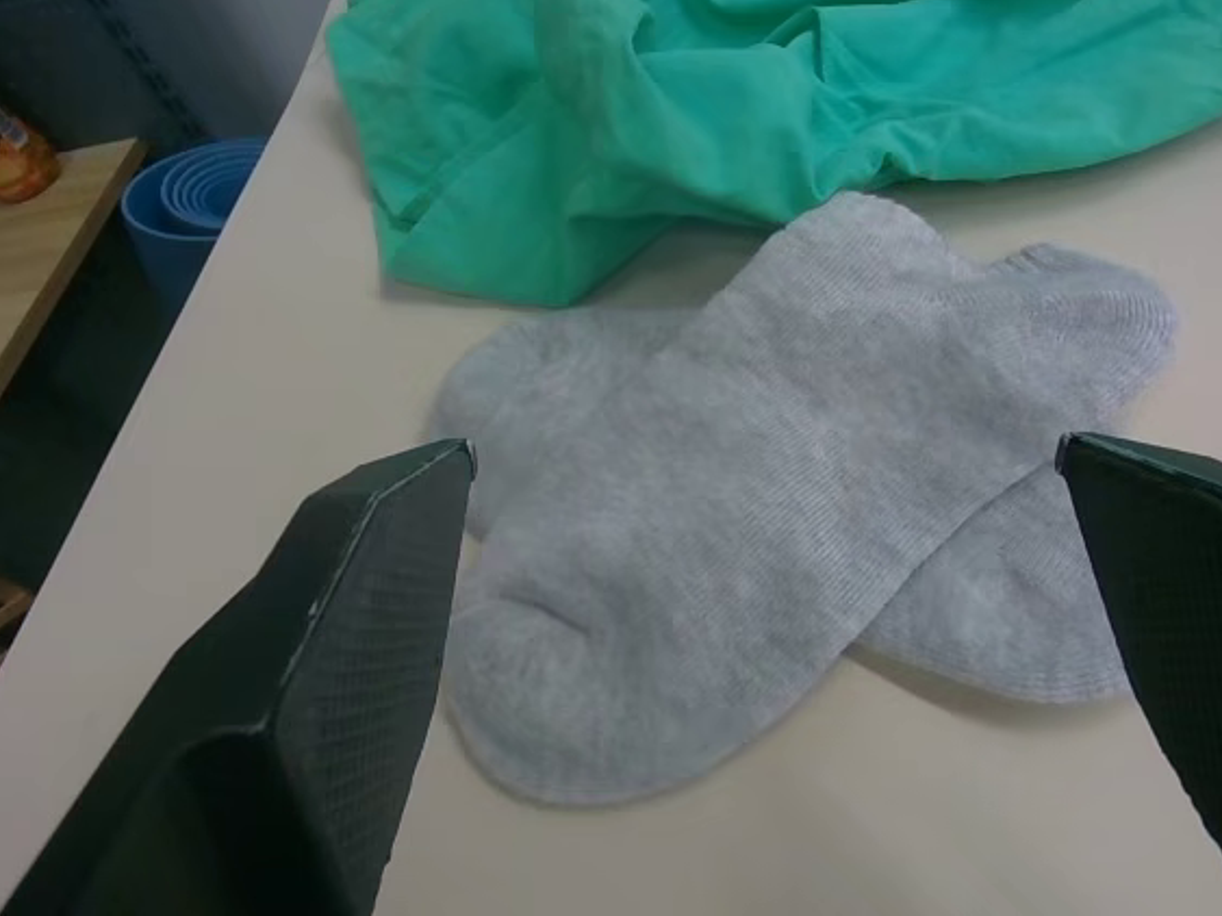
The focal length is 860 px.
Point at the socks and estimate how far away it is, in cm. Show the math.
Position in the image: (806, 480)
Opposite edges: (479, 553), (1120, 416)
Size in pixels = √((1120 − 479)² + (553 − 416)²) = 655 px
True size ≈ 14.3 cm
Depth = focal length × true size / size in pixels = 860 × 14.3 / 655 = 18.8 cm
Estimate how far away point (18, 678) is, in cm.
21.6
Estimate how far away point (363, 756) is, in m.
0.066
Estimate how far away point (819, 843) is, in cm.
14.6
